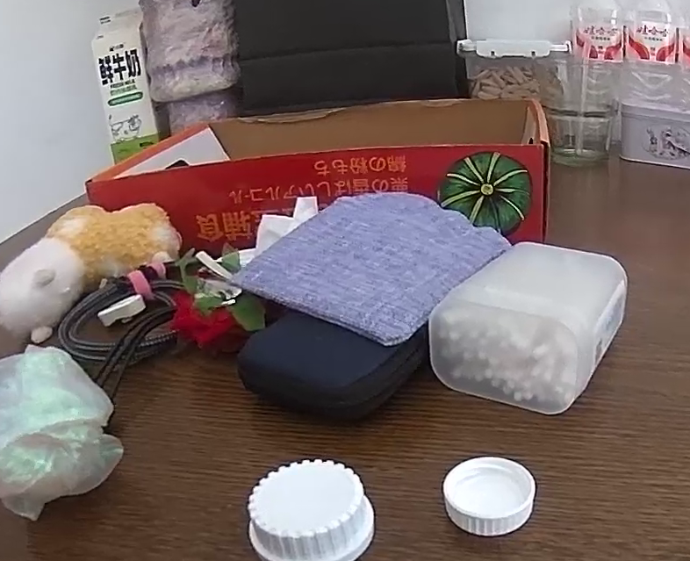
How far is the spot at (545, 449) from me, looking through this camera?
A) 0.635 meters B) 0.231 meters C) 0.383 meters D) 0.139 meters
B
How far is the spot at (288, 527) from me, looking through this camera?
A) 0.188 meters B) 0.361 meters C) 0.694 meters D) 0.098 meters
A
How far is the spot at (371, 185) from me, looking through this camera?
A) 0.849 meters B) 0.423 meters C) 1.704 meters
B
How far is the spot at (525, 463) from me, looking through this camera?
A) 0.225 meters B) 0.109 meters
A
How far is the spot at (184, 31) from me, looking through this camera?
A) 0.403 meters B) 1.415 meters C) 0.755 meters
C
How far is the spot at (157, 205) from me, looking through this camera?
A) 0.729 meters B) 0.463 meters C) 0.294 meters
B
